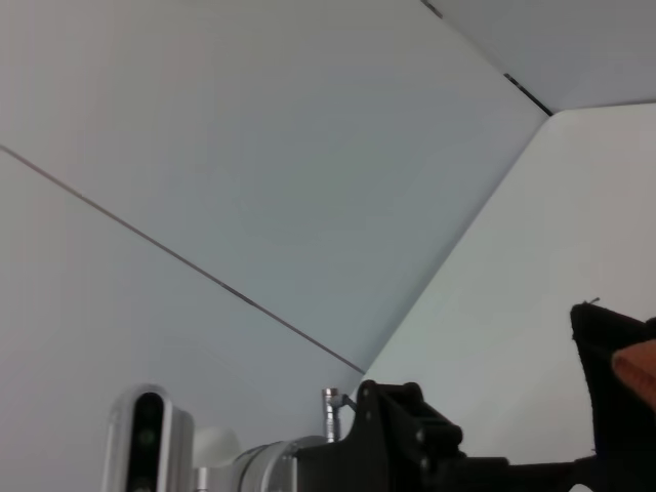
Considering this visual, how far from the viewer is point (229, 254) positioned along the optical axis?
715mm

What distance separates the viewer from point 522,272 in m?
0.632

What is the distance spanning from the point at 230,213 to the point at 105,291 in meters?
0.160

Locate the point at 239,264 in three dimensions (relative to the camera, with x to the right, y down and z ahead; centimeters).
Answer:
(-11.2, 2.0, 72.0)

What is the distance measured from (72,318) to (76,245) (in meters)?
0.081

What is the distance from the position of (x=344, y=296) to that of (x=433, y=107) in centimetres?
25.4

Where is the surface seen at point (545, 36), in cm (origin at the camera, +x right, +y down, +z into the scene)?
(21.1, -21.2, 62.8)

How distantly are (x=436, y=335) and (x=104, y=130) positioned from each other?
1.379ft

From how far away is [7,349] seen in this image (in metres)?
0.667

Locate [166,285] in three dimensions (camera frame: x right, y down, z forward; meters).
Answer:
(-0.190, 0.043, 0.701)

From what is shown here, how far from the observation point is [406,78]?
0.734 meters

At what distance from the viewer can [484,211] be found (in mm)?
775

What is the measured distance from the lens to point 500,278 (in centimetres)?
65.8

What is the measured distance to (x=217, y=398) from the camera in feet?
2.435

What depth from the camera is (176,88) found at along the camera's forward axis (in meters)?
0.667

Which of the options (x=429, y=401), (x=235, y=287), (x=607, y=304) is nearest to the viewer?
(x=607, y=304)

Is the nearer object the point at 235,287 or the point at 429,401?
the point at 429,401

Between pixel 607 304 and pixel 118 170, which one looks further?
pixel 118 170

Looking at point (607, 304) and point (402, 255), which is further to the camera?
point (402, 255)

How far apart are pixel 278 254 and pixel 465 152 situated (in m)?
0.265

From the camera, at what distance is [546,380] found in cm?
51.5

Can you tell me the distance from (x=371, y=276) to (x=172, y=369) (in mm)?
260

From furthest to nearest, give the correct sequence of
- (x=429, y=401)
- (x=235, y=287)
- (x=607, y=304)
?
(x=235, y=287) > (x=429, y=401) > (x=607, y=304)
